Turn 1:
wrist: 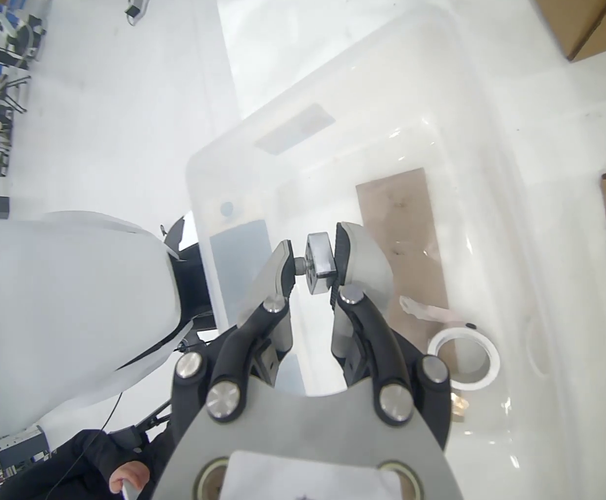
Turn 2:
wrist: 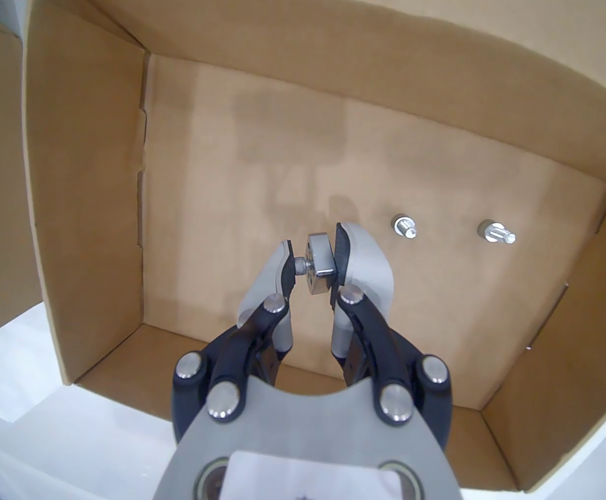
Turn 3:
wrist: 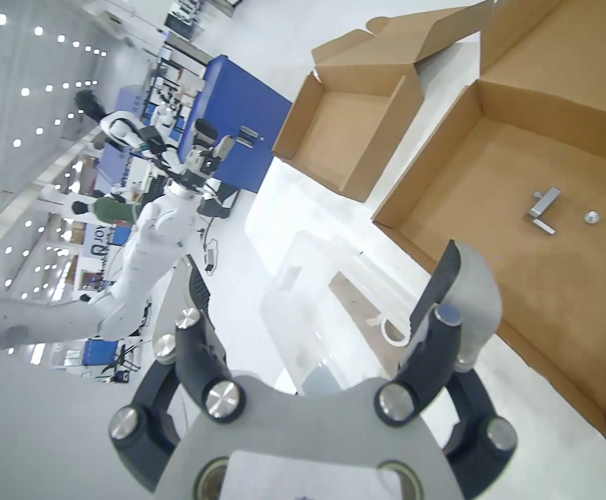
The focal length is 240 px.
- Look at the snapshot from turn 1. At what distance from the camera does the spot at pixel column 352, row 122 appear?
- ~21 centimeters
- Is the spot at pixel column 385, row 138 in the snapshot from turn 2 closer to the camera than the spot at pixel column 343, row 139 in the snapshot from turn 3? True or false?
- true
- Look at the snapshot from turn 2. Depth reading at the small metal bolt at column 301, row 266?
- ~13 centimeters
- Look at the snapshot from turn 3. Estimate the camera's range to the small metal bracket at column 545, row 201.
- ~23 centimeters
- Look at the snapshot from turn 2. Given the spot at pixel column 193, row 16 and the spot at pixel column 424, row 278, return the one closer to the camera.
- the spot at pixel column 193, row 16
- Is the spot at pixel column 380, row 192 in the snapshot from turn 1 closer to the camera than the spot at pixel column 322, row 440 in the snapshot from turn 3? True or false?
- false
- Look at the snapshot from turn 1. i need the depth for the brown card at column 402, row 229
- ~20 centimeters
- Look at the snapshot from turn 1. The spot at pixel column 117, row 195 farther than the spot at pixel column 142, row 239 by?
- ~119 centimeters
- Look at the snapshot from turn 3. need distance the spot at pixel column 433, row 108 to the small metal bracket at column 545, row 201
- ~24 centimeters
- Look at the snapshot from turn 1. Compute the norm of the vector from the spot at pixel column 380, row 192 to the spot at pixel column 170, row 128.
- ~146 centimeters
